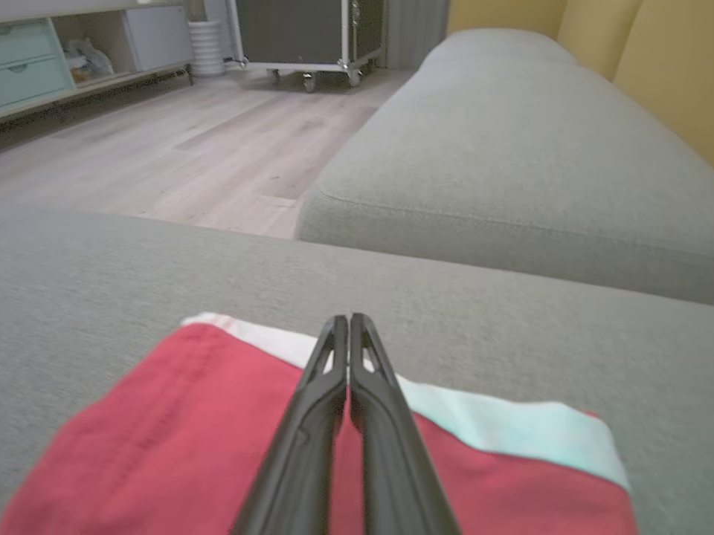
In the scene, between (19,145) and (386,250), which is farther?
(19,145)

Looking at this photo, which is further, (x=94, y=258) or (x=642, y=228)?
(x=642, y=228)

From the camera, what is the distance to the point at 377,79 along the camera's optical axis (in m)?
2.659

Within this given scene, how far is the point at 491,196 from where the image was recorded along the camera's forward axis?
0.419 m

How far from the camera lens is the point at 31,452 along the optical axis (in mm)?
134

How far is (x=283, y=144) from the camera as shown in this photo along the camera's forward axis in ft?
5.240

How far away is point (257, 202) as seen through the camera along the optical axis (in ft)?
3.830

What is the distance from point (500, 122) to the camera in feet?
1.865

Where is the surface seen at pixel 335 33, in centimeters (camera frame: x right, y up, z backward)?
(-12.0, 131.1, -214.0)

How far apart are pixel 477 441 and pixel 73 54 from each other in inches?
108.27

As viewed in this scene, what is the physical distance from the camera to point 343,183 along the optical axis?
0.464 meters

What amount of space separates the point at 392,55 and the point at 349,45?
1.019m

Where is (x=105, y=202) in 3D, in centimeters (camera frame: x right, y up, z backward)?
(-81.0, 21.1, -116.5)

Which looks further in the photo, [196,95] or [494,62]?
[196,95]

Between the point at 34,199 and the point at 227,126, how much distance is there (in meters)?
0.894

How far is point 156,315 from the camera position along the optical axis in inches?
8.03

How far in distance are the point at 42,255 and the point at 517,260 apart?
1.414ft
